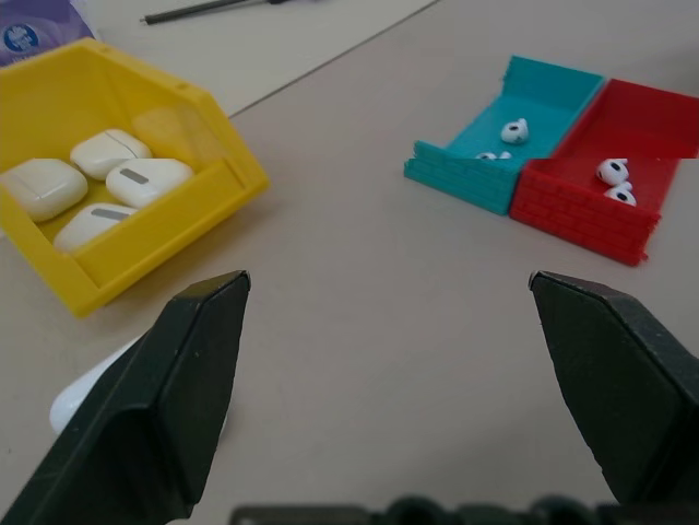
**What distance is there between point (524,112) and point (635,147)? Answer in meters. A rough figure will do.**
0.08

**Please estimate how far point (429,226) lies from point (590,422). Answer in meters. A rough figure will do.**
0.18

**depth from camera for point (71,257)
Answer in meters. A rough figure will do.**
0.18

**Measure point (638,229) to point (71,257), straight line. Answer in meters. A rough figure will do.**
0.26

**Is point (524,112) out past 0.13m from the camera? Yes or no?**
yes

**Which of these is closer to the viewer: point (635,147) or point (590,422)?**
point (590,422)

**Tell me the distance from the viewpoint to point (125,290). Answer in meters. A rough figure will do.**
0.22

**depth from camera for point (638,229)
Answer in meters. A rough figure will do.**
0.21

